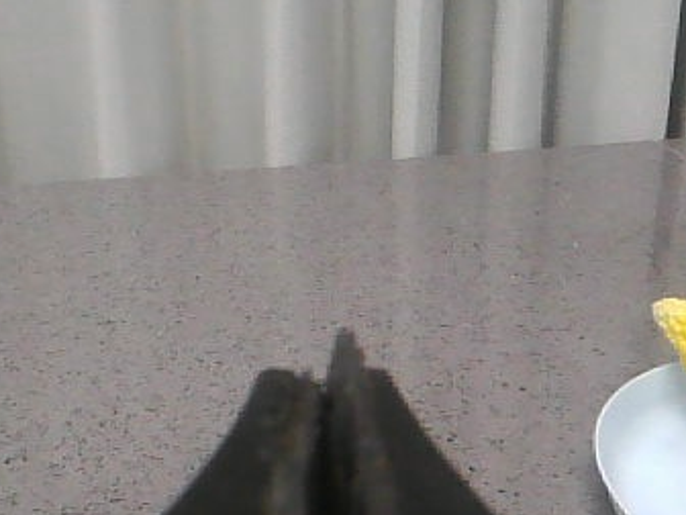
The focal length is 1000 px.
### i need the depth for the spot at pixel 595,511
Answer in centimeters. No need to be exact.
41 centimeters

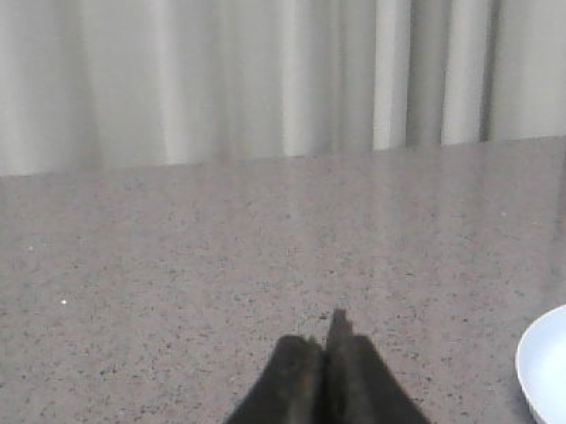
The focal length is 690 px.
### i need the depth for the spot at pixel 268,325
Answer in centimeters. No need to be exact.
48 centimeters

